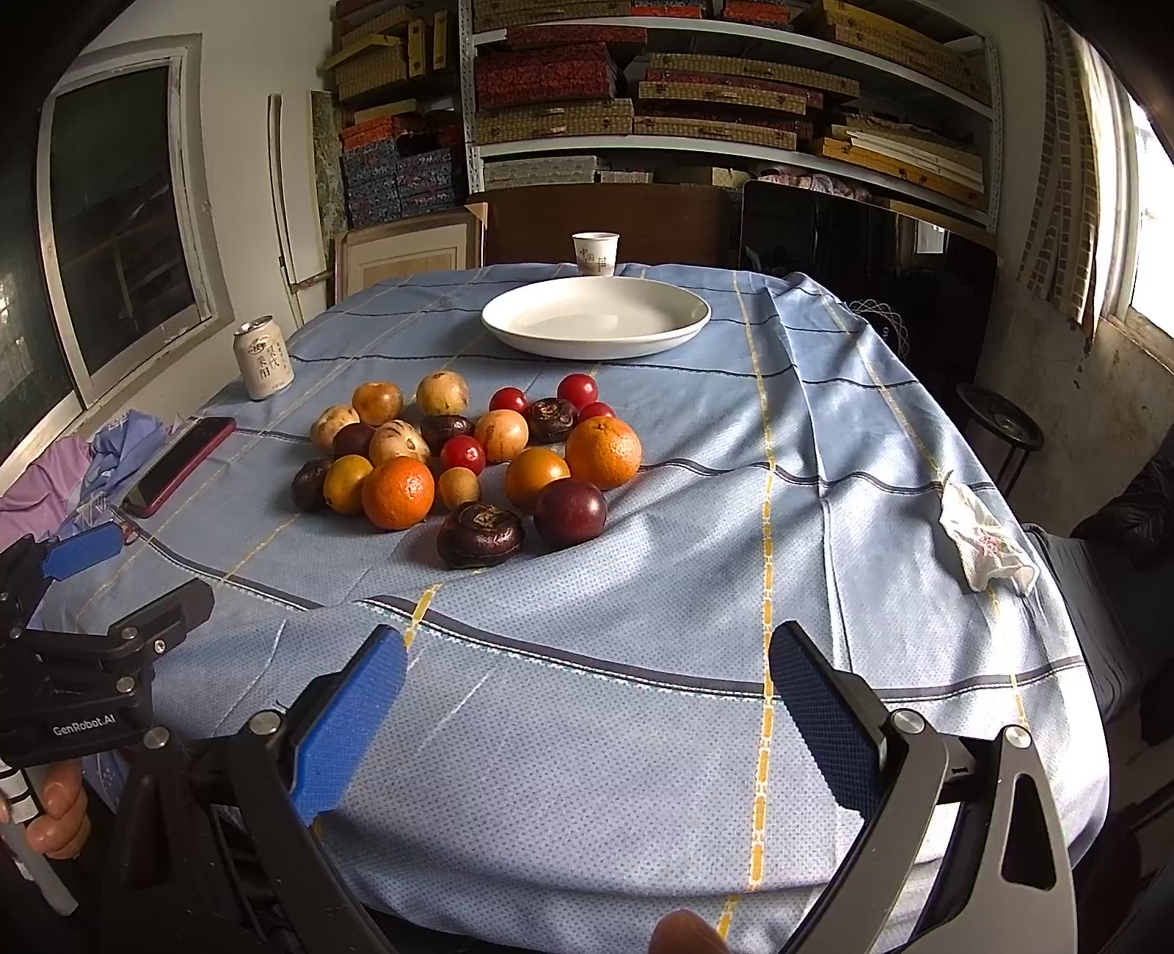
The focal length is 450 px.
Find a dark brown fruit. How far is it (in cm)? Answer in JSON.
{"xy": [478, 534], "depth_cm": 22.7}
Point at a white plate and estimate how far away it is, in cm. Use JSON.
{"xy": [577, 319], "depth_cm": 51.6}
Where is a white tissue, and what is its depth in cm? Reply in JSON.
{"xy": [972, 534], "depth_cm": 22.3}
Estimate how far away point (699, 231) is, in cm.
124.9
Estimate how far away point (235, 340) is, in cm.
38.3
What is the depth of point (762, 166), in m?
1.15
